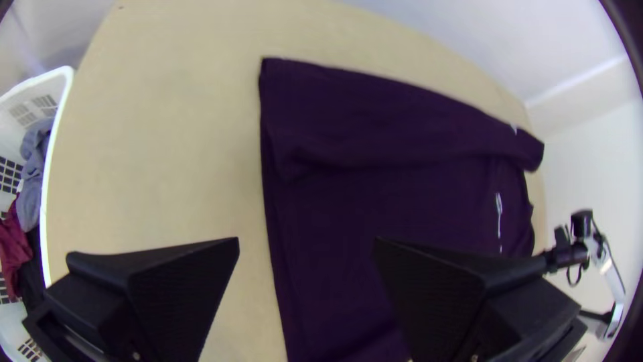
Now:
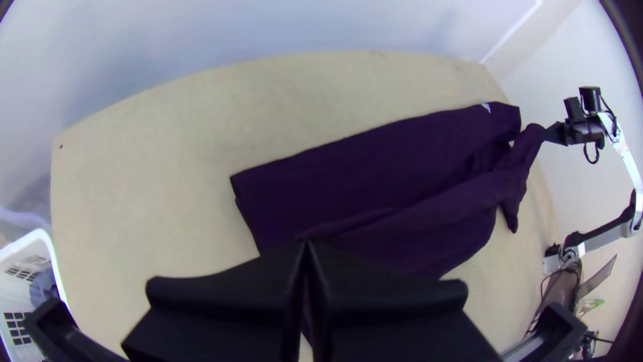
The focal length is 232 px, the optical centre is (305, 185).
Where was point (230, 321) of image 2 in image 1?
on the gripper
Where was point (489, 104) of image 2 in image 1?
[518, 129]
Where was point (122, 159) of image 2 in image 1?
[175, 25]
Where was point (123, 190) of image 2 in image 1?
[164, 44]
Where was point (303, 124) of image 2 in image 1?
[341, 51]
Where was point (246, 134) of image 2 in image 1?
[290, 39]
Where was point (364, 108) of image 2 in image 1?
[399, 67]
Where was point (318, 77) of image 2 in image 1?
[368, 29]
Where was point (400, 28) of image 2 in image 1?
[456, 33]
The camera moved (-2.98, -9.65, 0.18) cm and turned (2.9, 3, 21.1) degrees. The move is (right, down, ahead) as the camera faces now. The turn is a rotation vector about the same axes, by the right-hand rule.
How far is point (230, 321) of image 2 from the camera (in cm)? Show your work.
Match in image 1: it moves with the camera, so can't triangulate
Depth by eye ≈ 3.9 cm
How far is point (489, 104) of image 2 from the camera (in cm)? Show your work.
Match in image 1: (518, 129)
Lens distortion: too large to triangulate
Depth by eye ≈ 38.6 cm
